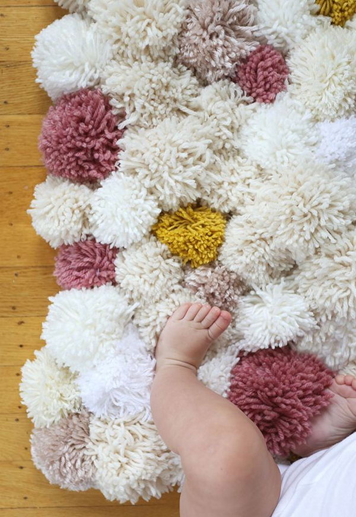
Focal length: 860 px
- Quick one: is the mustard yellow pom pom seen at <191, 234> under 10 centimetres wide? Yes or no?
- yes
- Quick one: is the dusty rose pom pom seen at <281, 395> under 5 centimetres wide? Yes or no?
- no
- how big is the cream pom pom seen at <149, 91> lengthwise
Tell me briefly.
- About 9.4 centimetres, I think.
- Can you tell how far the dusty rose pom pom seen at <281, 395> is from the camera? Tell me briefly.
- Looks like 83.1 centimetres.
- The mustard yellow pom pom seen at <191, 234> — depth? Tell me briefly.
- Estimated at 83.7 centimetres.
